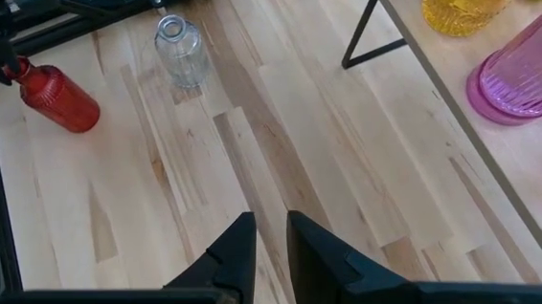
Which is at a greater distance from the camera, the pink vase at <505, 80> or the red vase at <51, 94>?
red vase
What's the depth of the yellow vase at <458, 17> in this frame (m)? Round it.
0.27
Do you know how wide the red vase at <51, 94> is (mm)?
57
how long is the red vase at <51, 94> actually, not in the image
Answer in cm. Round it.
12
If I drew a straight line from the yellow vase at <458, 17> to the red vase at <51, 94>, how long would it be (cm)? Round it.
43
